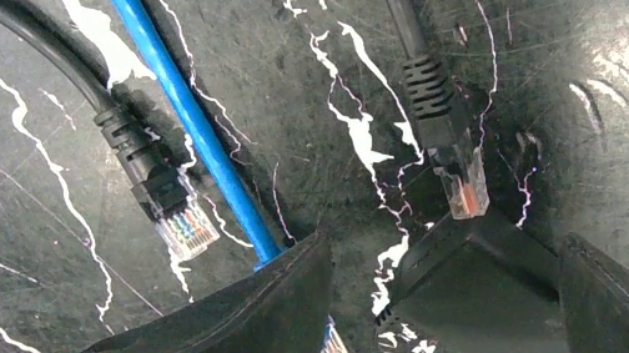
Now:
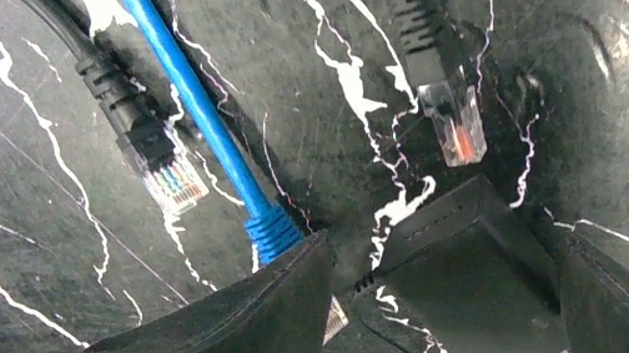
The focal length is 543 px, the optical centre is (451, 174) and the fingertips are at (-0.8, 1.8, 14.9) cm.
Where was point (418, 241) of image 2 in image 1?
[421, 267]
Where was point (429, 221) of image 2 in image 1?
[431, 246]
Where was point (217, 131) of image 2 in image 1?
[229, 178]
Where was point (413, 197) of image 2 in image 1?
[416, 241]
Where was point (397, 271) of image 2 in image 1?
[399, 302]
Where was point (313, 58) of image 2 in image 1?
[326, 113]
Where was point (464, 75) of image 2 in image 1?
[470, 135]
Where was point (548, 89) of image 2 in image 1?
[545, 145]
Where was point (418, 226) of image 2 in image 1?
[421, 254]
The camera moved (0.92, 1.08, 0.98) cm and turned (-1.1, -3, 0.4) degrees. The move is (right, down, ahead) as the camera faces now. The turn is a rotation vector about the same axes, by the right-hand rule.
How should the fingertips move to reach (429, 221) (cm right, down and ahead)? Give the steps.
Same point in image 1: (431, 246)
Lens distortion: small
Corrected for the turn = (431, 246) rotated by (1.1, 3, -0.4) degrees = (460, 235)
Disparity in x = 460 − 429 = 31 px
Pixels from centre = 460 − 451 = 9 px
Depth = (focal length × move right − pixels from centre × move ahead) / disparity = (543 × 0.92 − 9 × 0.98) / 31 = (499.56 − 8.82) / 31 = 490.74 / 31 = 15.8 cm
Right of the camera = (x − centre x) × depth / focal length = (429 − 451) × 15.8 / 543 = -0.6 cm
Down from the camera = (y − centre y) × depth / focal length = (221 − 174) × 15.8 / 543 = 1.4 cm
Offset = (right, down, depth) − fingertips = (-0.6, 1.4, 15.8) − (-0.8, 1.8, 14.9) = (0.2, -0.4, 0.9) cm
Would closing now pinch that exact spot? maybe
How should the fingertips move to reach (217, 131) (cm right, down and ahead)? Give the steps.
Same point in image 1: (229, 178)
Lens distortion: small
Corrected for the turn = (229, 178) rotated by (1.1, 3, -0.4) degrees = (262, 169)
Disparity in x = 262 − 217 = 45 px
Pixels from centre = 262 − 451 = -189 px
Depth = (focal length × move right − pixels from centre × move ahead) / disparity = (543 × 0.92 − (-189) × 0.98) / 45 = (499.56 − (-185.22)) / 45 = 684.78 / 45 = 15.2 cm
Right of the camera = (x − centre x) × depth / focal length = (217 − 451) × 15.2 / 543 = -6.6 cm
Down from the camera = (y − centre y) × depth / focal length = (131 − 174) × 15.2 / 543 = -1.2 cm
Offset = (right, down, depth) − fingertips = (-6.6, -1.2, 15.2) − (-0.8, 1.8, 14.9) = (-5.8, -3.0, 0.3) cm
Would closing now pinch that exact spot? no
